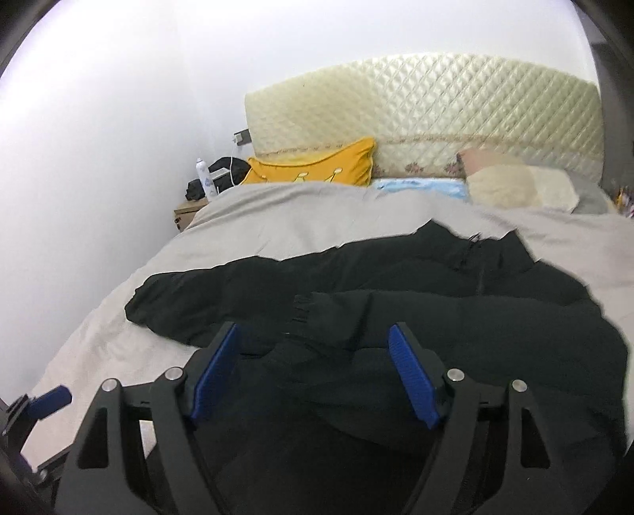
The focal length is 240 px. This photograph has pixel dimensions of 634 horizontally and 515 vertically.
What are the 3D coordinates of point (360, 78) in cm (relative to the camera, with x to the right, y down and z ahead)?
(19.2, -75.2, 77.6)

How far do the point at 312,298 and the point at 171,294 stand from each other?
0.33 m

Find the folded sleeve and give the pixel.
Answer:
(396,317)

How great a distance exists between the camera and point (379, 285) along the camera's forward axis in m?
0.34

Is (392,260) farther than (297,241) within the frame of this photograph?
No

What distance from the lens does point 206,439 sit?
20.4 centimetres

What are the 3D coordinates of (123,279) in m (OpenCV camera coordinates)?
(-1.011, 0.090, 1.005)

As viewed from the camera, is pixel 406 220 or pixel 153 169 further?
pixel 153 169

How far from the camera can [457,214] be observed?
1.654ft

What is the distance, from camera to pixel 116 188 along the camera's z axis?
3.023 feet

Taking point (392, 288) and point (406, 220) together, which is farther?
point (406, 220)

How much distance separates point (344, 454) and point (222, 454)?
0.437ft

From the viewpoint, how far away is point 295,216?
703 millimetres

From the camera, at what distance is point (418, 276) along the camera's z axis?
13.08 inches

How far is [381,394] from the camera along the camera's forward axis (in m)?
0.17

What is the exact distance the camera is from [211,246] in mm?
697

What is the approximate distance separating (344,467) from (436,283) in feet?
0.86

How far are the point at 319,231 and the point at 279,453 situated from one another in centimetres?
50.2
